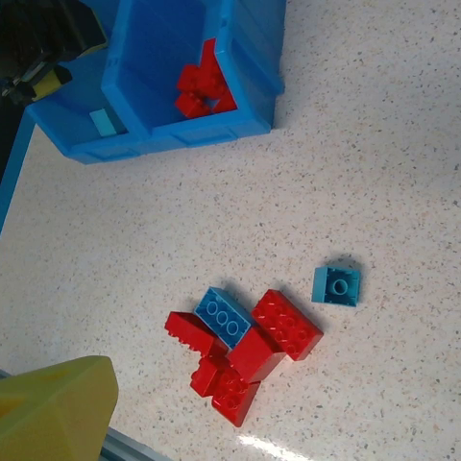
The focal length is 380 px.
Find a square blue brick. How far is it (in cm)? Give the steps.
Pixel: (336, 285)
Opposite edges: (313, 283), (358, 288)
Size in the image = √((358 - 313)² + (288 - 283)²) = 45 px
Real size ≈ 3.9 cm
Depth = focal length × real size / size in the image = 380 × 3.9 / 45 = 32.9 cm
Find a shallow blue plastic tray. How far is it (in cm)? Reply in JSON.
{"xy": [157, 37], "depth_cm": 44.8}
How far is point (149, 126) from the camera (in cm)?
43.0
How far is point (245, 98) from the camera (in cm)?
35.1
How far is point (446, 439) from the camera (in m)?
0.28
